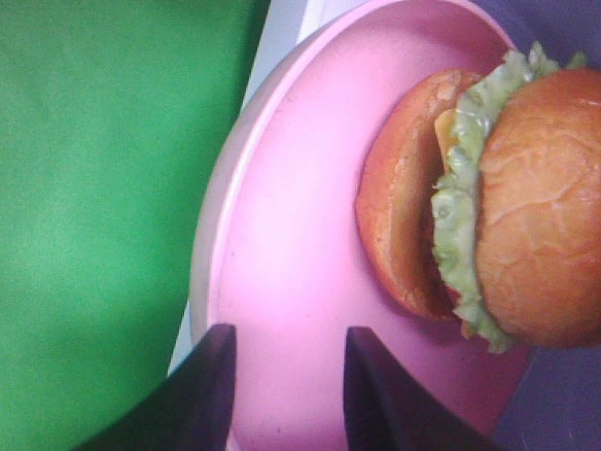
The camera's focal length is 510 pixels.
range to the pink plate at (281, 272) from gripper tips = 7.1 centimetres.
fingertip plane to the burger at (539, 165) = 5.9 centimetres.
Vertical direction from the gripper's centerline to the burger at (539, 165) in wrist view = Up.
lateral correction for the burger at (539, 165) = Right.
